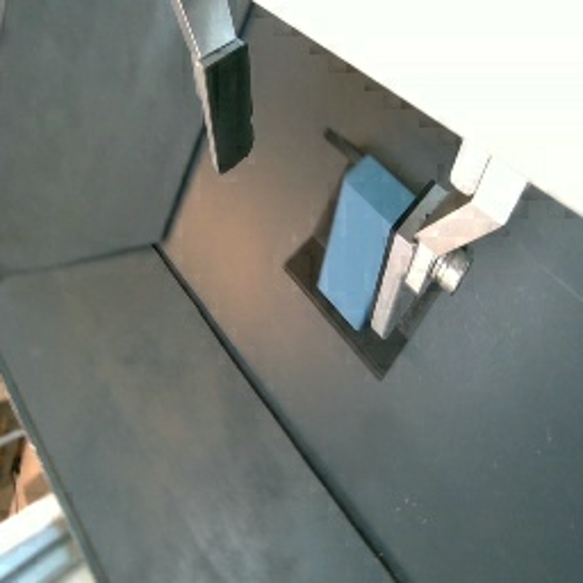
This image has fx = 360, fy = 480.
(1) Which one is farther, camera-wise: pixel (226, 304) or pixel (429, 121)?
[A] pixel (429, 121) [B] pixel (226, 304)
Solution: B
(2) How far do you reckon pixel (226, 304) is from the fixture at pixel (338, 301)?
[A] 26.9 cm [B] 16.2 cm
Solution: B
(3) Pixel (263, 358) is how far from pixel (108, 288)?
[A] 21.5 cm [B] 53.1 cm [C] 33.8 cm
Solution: A
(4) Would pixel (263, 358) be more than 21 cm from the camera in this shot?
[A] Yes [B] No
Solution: A
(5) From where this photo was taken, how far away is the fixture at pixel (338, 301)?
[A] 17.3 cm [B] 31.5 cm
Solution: B
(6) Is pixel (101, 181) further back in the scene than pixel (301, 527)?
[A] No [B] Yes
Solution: B
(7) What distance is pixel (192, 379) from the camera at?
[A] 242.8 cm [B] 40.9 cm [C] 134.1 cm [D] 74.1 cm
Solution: B
